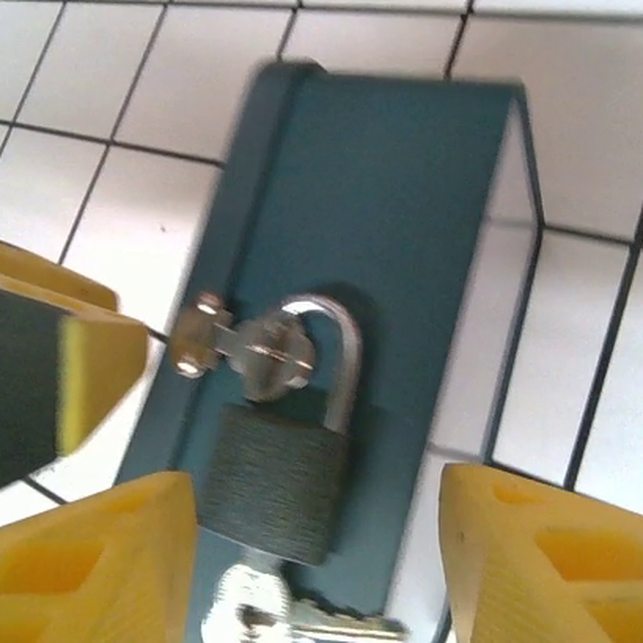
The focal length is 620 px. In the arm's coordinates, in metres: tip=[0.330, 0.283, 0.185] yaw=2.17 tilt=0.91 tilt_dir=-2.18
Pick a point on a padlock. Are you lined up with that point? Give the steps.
Padlock: pixel (271, 497)
Where the gripper would land, going straight down: (405, 503)
Error right in the image: about -0.027 m
Error up in the image: about 0.001 m
Image right, in the arm's axes = (cos(yaw), sin(yaw)) = (cos(2.17), sin(2.17)) = (-0.564, 0.826)
Image up, in the arm's axes = (-sin(yaw), cos(yaw)) = (-0.826, -0.564)
Move = error right * image right + error up * image up = -0.027 * (-0.564, 0.826) + 0.001 * (-0.826, -0.564) = (0.014, -0.023) m
Goal = tip + move = (0.330, 0.283) + (0.014, -0.023) = (0.344, 0.260) m
Length of the move = sqrt(0.014^2 + (-0.023)^2) = 0.027 m
Lined up (within 0.02 m)? 0.027 >= 0.02, so no
